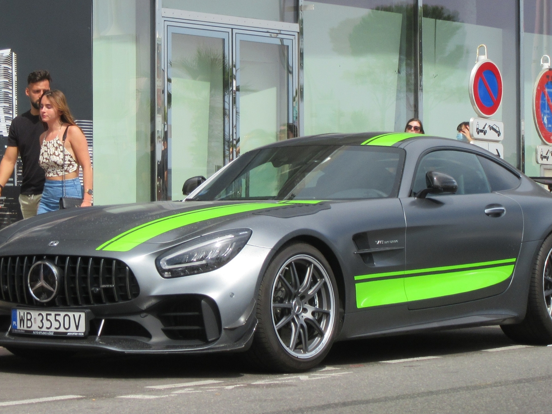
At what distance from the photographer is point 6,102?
1145cm

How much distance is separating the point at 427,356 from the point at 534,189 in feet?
5.62

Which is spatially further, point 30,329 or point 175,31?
point 175,31

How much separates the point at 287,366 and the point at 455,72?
1021 cm

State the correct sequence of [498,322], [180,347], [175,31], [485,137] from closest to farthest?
[180,347], [498,322], [175,31], [485,137]

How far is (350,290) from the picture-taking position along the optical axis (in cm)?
770

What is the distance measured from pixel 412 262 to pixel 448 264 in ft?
1.15

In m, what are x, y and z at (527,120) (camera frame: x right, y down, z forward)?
(3.44, -1.19, 17.84)

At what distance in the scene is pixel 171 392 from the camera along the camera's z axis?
22.0 ft

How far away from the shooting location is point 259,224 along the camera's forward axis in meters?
7.28

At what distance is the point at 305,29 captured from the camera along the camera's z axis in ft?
48.8

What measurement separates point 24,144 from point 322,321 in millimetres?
3934

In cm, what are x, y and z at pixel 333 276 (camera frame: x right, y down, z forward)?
(33, 40, 762)

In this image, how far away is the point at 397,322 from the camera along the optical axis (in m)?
8.05

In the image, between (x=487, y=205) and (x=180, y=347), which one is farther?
(x=487, y=205)

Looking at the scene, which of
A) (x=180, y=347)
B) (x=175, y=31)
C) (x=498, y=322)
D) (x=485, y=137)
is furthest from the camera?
(x=485, y=137)

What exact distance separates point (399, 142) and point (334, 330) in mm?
1701

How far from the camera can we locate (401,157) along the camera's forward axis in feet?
28.2

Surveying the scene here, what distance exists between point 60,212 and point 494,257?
2867mm

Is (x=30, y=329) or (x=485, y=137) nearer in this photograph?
(x=30, y=329)

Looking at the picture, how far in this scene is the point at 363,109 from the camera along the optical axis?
15.7 metres

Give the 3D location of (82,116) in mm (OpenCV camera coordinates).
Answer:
(-1818, -848, 12097)

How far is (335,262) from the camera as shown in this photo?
7.62 m
